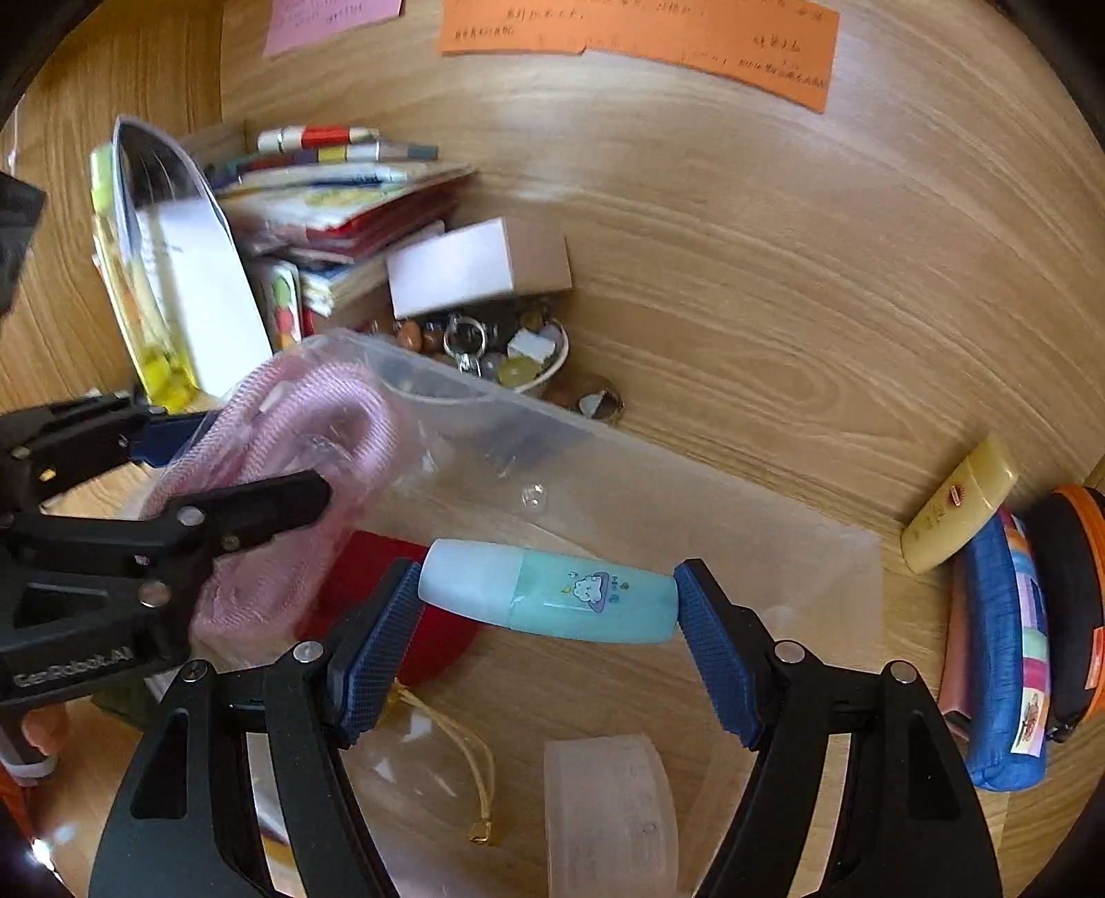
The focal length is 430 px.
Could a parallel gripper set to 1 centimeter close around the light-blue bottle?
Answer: no
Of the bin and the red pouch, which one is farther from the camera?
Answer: the red pouch
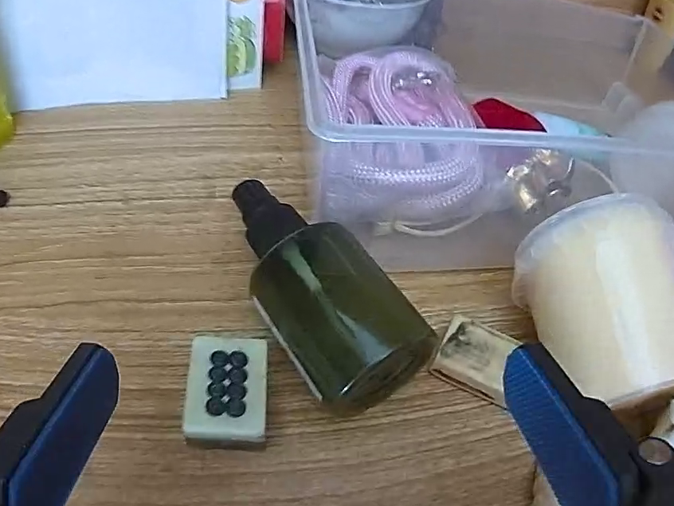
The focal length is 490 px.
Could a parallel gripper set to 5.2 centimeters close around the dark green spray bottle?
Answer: yes
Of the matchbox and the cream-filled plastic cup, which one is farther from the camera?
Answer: the matchbox
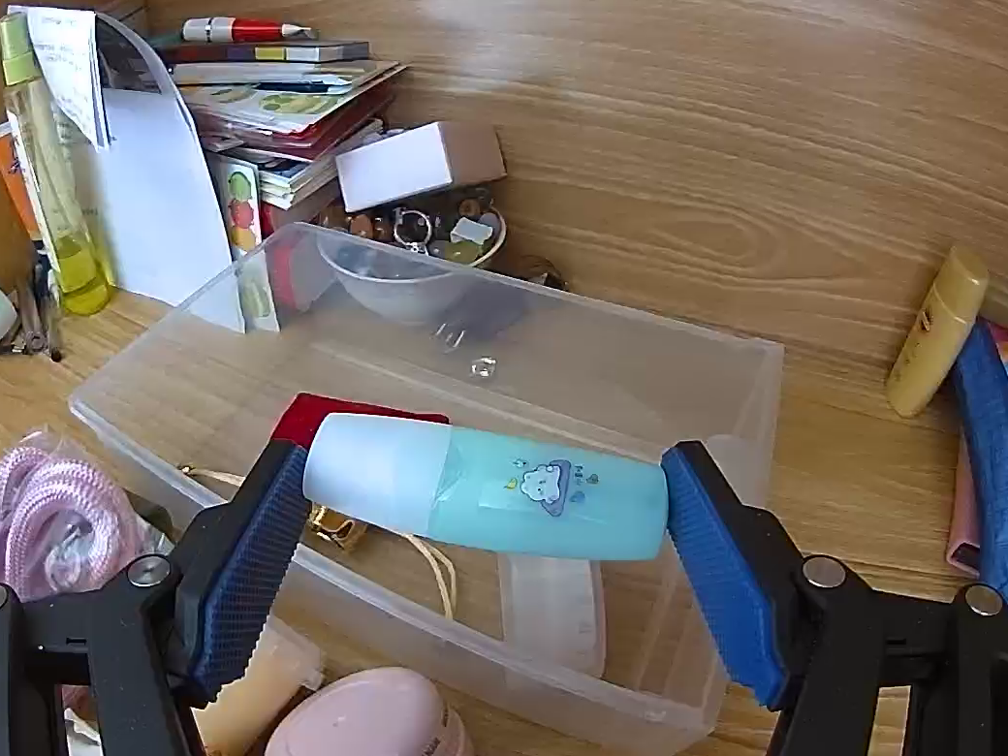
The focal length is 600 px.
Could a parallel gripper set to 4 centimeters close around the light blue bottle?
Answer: yes
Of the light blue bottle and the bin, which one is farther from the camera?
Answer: the bin
